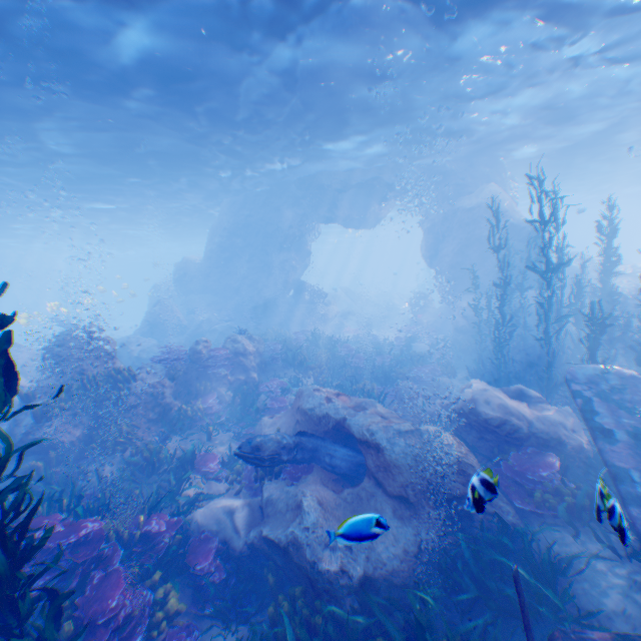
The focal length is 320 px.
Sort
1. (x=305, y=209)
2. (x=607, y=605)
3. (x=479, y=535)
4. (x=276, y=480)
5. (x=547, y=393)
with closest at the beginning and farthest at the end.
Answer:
(x=607, y=605)
(x=479, y=535)
(x=276, y=480)
(x=547, y=393)
(x=305, y=209)

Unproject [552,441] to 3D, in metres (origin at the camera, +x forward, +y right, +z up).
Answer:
(8.25, 5.97, -3.11)

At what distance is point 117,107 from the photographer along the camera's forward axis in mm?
12383

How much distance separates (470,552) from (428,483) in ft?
4.75

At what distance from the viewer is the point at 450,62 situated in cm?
1152

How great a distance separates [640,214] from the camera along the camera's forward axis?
75688mm

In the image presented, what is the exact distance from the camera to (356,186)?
22.8 metres

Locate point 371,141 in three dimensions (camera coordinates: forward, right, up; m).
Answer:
(17.94, 2.83, 10.01)

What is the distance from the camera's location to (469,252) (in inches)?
880

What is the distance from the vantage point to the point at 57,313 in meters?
47.1

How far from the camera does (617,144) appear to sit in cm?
2248

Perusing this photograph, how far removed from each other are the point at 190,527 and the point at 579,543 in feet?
27.5

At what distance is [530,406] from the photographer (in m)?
9.62

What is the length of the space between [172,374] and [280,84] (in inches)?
456

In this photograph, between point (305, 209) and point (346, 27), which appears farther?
point (305, 209)

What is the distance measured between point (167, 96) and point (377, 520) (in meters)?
15.0

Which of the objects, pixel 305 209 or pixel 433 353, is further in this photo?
pixel 305 209

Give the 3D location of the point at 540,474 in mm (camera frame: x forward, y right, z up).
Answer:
(7359, 5048, -3530)

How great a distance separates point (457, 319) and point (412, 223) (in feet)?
121

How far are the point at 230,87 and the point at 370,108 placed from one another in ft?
20.0

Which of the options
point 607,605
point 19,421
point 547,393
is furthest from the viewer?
point 547,393

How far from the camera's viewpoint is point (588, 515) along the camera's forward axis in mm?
6445

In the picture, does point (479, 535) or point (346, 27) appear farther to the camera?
point (346, 27)
